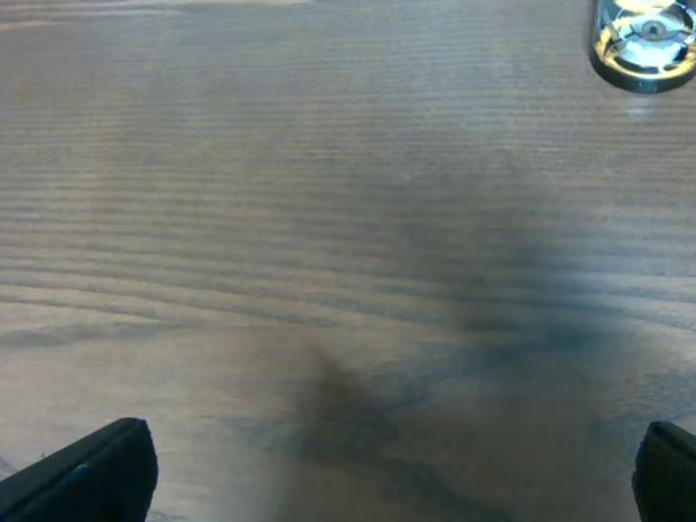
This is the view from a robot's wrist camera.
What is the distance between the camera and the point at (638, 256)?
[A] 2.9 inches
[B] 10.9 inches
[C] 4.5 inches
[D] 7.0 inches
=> [D]
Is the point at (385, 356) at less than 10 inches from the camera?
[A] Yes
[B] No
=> [A]
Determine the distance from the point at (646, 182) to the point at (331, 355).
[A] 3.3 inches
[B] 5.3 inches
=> [B]
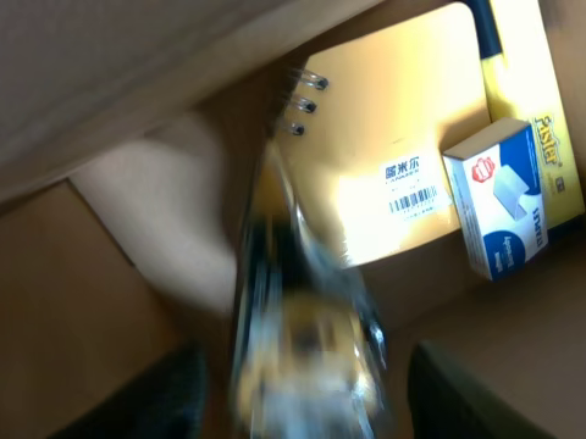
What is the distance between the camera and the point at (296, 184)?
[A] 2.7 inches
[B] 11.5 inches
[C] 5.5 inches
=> [C]
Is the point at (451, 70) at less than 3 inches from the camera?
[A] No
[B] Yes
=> [A]
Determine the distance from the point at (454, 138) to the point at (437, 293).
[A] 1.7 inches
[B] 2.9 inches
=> [B]
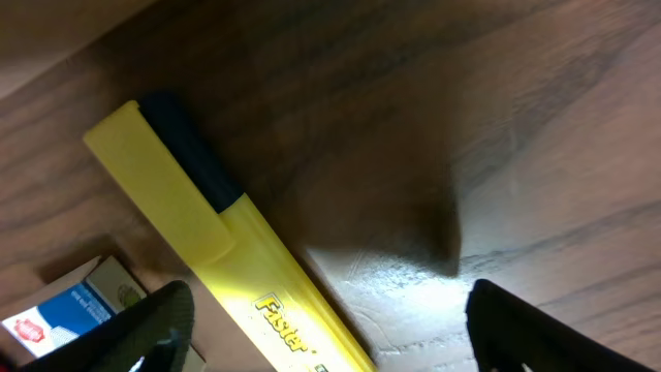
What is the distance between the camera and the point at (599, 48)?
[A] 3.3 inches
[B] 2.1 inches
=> [A]
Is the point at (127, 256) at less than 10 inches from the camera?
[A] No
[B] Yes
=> [B]
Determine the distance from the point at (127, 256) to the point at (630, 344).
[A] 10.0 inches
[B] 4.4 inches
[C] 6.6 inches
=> [C]
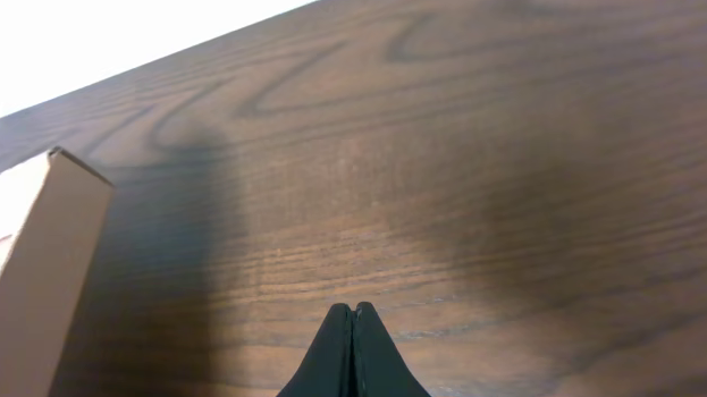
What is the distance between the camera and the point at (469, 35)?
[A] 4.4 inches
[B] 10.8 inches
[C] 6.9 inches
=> [B]
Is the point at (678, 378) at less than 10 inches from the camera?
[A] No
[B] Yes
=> [B]
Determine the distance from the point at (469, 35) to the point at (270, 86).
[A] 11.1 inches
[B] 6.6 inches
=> [B]
